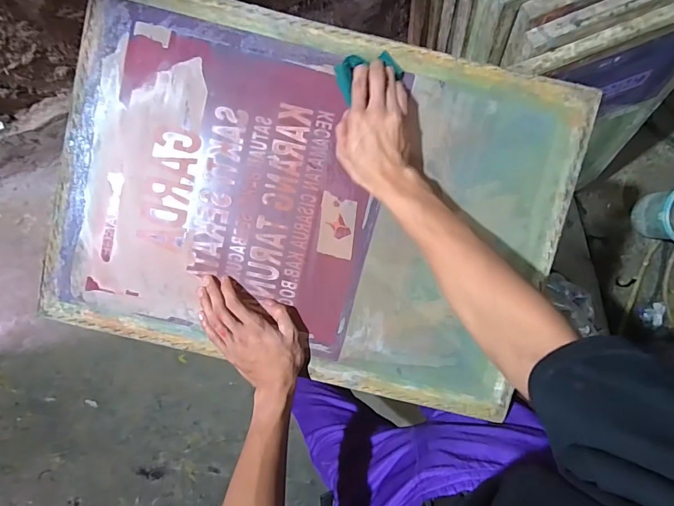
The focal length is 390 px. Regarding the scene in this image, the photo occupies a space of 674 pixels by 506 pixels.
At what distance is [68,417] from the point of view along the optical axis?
4.710 ft

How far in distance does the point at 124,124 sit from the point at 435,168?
1.334 feet

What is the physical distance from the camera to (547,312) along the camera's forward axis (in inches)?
12.75

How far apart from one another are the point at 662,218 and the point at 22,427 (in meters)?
2.326

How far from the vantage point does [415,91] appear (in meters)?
0.507

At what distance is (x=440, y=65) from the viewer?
19.82 inches

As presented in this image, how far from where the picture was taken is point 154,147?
507mm

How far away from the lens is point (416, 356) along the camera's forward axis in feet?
1.739

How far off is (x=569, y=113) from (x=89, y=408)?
1.688 metres

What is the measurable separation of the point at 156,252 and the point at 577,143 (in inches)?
22.34

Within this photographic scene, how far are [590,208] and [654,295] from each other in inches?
15.61

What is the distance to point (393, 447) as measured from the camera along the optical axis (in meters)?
0.571

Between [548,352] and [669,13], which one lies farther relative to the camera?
[669,13]

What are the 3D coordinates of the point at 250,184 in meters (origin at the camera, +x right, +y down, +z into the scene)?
(-0.114, -0.089, 0.512)

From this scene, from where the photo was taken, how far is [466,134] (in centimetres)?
51.0

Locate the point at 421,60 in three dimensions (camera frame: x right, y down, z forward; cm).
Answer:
(10.8, -24.4, 50.2)

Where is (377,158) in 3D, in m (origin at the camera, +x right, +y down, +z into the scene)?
(0.047, -0.110, 0.461)

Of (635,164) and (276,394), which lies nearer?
(276,394)

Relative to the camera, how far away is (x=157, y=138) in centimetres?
50.8

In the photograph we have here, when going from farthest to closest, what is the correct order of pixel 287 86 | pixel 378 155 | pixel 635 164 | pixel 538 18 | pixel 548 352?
1. pixel 635 164
2. pixel 538 18
3. pixel 287 86
4. pixel 378 155
5. pixel 548 352

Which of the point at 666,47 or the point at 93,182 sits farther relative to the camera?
the point at 666,47

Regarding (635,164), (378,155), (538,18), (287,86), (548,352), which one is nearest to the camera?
(548,352)

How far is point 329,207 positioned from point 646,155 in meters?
1.436
